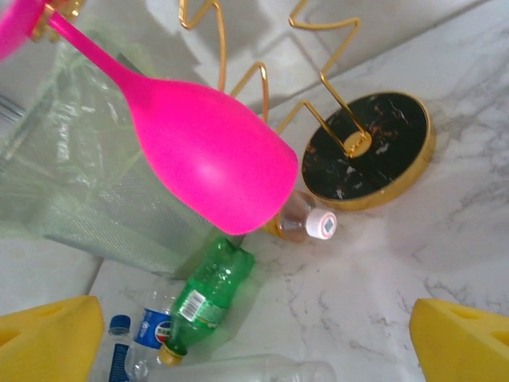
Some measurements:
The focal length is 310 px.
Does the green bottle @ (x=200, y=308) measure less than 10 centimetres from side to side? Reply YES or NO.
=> YES
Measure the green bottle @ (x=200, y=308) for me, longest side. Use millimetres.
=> 157 millimetres
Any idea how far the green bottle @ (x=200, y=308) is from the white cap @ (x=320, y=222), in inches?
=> 6.6 inches
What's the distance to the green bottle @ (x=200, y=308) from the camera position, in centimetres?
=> 35.5 centimetres
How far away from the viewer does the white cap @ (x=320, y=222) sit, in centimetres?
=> 31.4 centimetres
